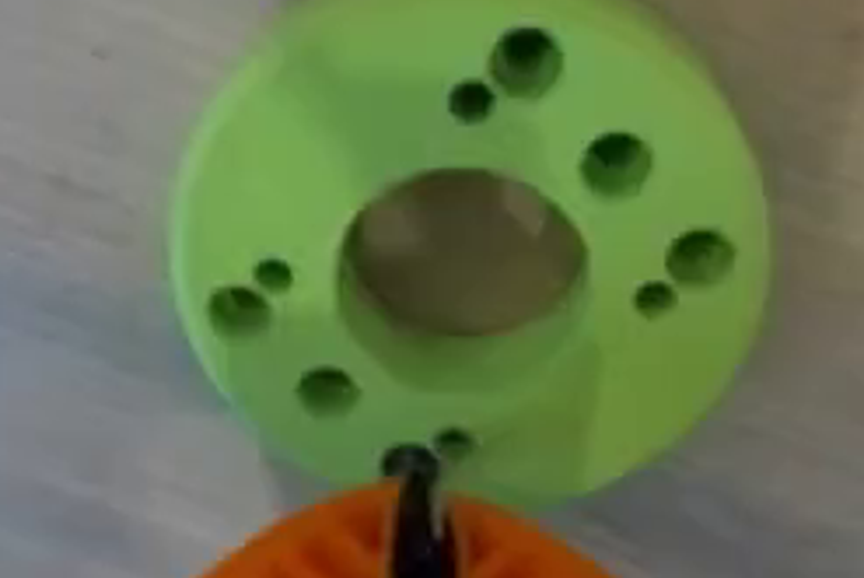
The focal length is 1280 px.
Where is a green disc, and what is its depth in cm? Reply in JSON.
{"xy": [477, 61], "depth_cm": 17.0}
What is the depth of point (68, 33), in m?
0.192
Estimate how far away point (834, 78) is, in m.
0.186
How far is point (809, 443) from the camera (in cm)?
22.3
